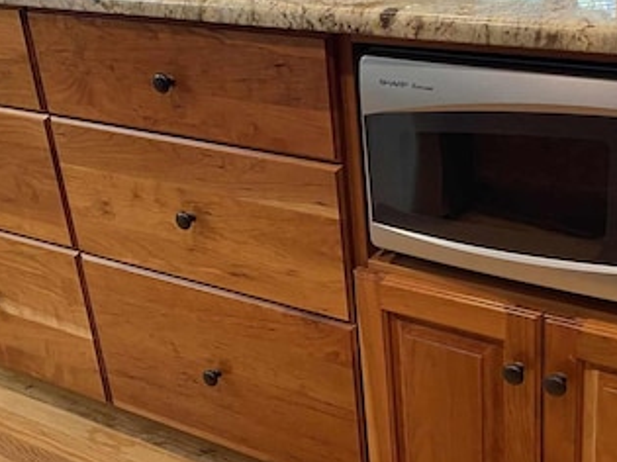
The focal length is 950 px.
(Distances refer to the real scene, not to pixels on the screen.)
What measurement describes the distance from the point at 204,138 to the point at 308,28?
297mm

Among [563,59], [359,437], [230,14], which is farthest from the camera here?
[359,437]

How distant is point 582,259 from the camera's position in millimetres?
1157

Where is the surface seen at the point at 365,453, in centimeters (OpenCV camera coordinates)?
(9, 36, 153)

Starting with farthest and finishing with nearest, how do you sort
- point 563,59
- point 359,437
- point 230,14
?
point 359,437, point 230,14, point 563,59

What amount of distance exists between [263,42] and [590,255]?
1.70 feet

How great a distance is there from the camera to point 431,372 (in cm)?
137

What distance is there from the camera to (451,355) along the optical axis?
1329 millimetres

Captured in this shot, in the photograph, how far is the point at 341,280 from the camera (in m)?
1.41

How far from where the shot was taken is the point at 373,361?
1.43m

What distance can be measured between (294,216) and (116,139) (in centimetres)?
35

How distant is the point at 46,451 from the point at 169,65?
94 cm

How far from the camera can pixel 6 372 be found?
2.28 metres

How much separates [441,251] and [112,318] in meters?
0.75

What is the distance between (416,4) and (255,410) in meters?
0.79

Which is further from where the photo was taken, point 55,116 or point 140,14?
point 55,116

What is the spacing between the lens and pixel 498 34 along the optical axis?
1.07 metres

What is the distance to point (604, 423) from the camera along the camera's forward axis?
1.22 metres

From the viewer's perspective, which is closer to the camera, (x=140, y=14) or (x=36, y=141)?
(x=140, y=14)

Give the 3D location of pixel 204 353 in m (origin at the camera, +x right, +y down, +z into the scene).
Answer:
(-0.18, 0.21, 1.67)

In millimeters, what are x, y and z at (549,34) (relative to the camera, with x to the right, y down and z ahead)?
(264, -216, 1036)

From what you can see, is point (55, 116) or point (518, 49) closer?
point (518, 49)

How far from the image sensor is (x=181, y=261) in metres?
1.60
